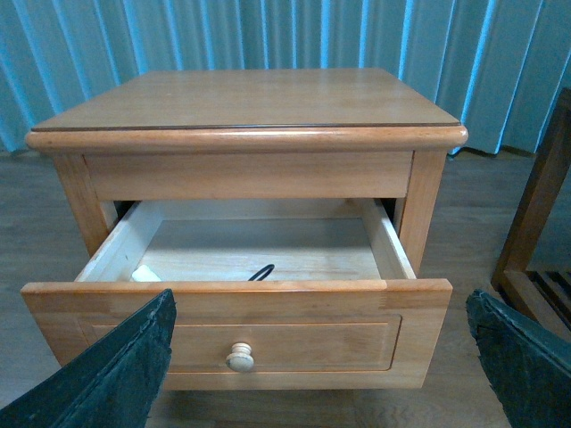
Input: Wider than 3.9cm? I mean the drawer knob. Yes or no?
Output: No.
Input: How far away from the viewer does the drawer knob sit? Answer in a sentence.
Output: Its depth is about 32cm.
